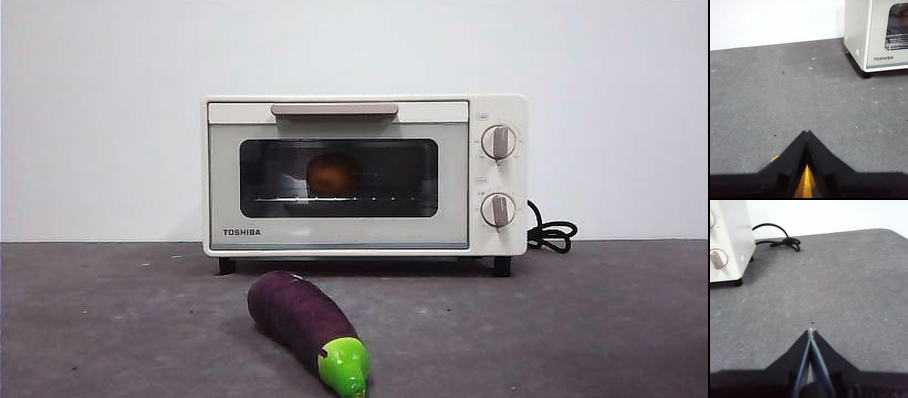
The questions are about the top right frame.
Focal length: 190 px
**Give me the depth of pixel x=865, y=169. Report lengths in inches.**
Depth: 9.5 in.

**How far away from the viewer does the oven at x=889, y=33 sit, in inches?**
I'd say 14.6 in.

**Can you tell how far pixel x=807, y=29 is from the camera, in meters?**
About 0.724 m from the camera.

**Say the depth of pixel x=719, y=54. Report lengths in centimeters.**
Roughly 68.8 cm from the viewpoint.

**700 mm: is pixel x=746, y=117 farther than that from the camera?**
No

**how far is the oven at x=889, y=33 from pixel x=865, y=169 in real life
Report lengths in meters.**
Somewhere around 0.268 m.

